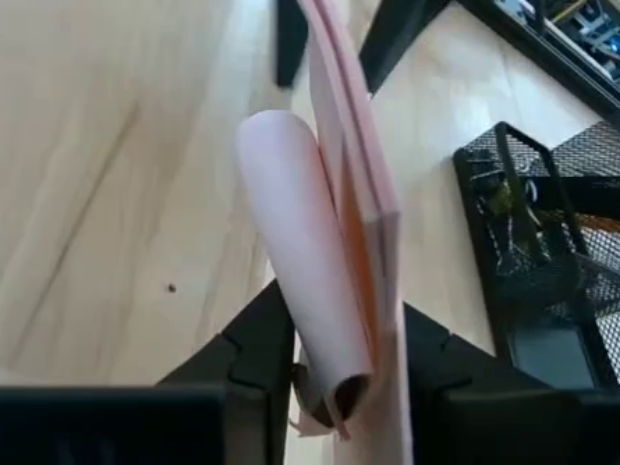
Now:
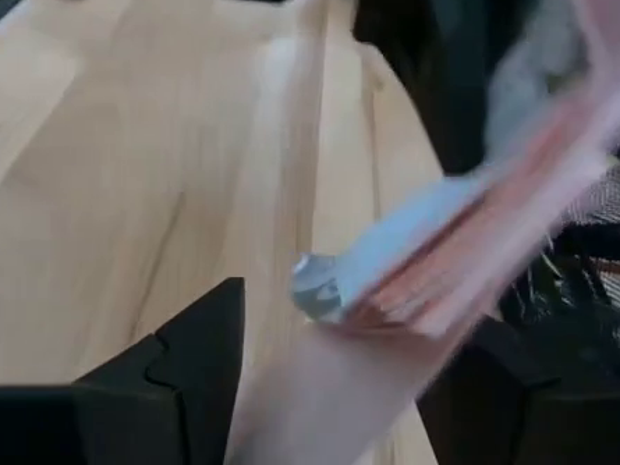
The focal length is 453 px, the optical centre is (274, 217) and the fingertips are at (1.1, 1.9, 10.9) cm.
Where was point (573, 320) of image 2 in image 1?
[553, 272]
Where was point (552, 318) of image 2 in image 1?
[529, 270]
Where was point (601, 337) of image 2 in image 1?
[577, 291]
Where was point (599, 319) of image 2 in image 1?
[580, 272]
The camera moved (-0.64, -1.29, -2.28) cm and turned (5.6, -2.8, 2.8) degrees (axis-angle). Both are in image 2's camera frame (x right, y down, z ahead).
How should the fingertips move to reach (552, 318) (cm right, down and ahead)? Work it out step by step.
Same point in image 1: (529, 270)
Lens distortion: small, but the shift is too small to rely on once the turn is undone
Estimated depth ≈ 26.0 cm
Right of the camera ≈ 16.1 cm
Down from the camera ≈ 5.9 cm
Offset = (right, down, depth) − fingertips = (16.1, 5.9, 26.0) − (1.1, 1.9, 10.9) = (15.0, 4.0, 15.1) cm
Is that point where the fingertips would close? no
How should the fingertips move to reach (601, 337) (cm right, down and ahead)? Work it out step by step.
Same point in image 1: (577, 291)
Lens distortion: small
With the camera's turn undone = (577, 291) rotated by (-5.6, 2.8, -2.8) degrees = (621, 324)
Shift in x = 621 − 601 = 20 px
Pixels from centre = 621 − 274 = 347 px
Depth = (focal length × move right − pixels from centre × move ahead) ÷ shift = (453 × (-0.64) − 347 × (-2.28)) ÷ 20 = (-289.92 − (-791.16)) ÷ 20 = 501.24 ÷ 20 = 25.1 cm
Right of the camera ≈ 18.4 cm
Down from the camera ≈ 6.8 cm
Offset = (right, down, depth) − fingertips = (18.4, 6.8, 25.1) − (1.1, 1.9, 10.9) = (17.3, 4.9, 14.2) cm
Is that point where the fingertips would close? no
